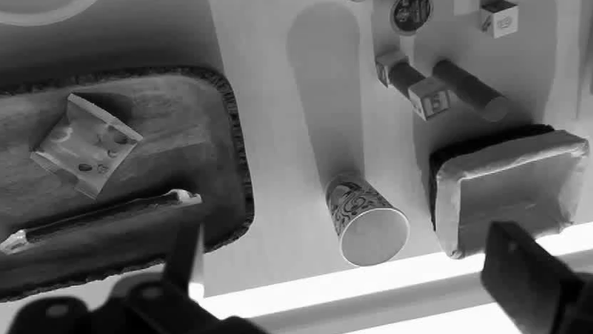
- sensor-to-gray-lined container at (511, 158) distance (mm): 666
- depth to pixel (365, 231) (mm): 640
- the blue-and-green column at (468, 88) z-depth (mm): 608
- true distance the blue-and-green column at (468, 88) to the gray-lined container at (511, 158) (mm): 118
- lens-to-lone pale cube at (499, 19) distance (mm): 628
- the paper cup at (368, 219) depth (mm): 632
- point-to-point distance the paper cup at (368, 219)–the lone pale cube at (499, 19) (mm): 270
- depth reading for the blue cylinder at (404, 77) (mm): 600
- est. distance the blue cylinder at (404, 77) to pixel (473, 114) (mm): 169
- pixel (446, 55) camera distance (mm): 669
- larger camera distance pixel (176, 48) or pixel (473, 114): pixel (473, 114)
